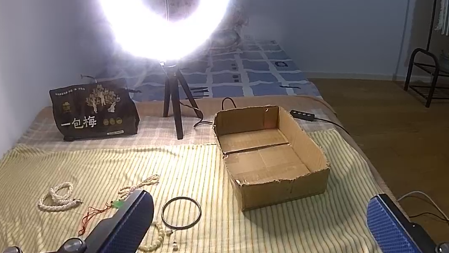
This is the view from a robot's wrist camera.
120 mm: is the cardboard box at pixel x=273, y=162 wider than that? Yes.
